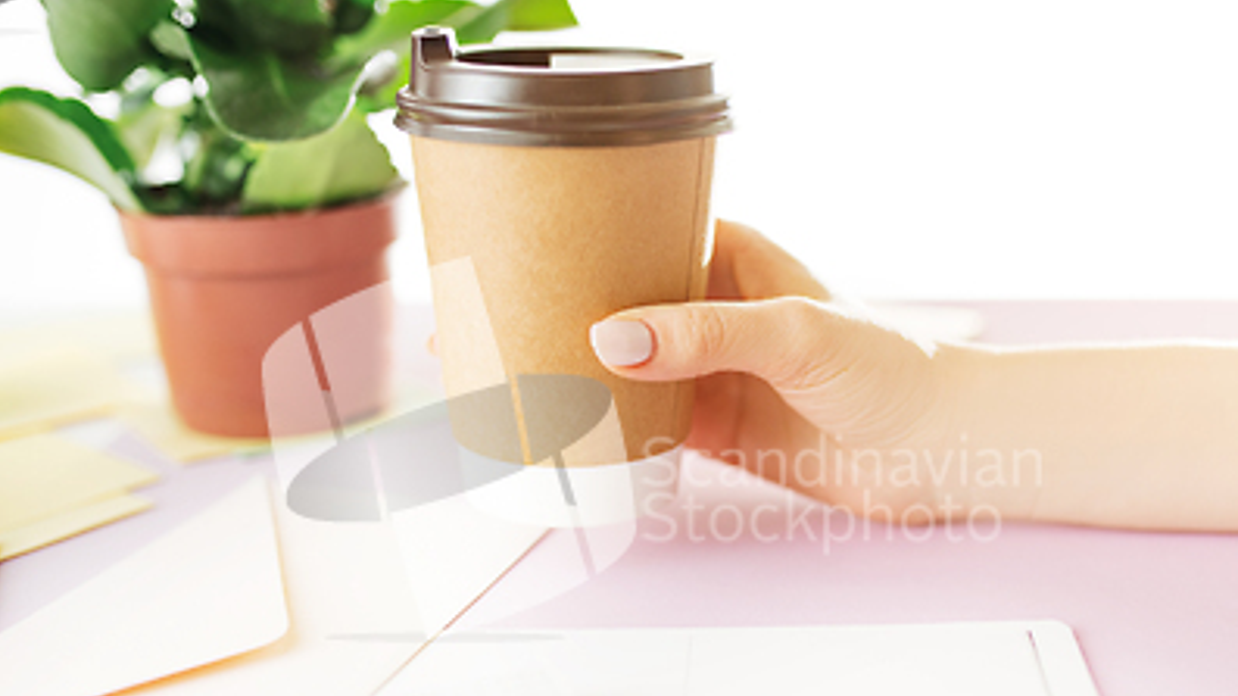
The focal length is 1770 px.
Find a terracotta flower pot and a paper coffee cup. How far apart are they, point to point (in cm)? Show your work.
Terracotta flower pot: at (257, 301), depth: about 61.0 cm
Paper coffee cup: at (559, 235), depth: about 49.8 cm
Gap in the image plane: about 11.0 cm
Depth gap = 61.0 - 49.8 = 11.2 cm
Total distance = sqrt(gap in the image plane^2 + depth gap^2) = sqrt(11.0^2 + 11.2^2) = 15.7 cm
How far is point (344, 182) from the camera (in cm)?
61.3
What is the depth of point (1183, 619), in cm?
50.0
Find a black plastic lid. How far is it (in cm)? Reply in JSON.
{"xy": [556, 95], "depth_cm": 47.8}
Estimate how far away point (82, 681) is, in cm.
46.7
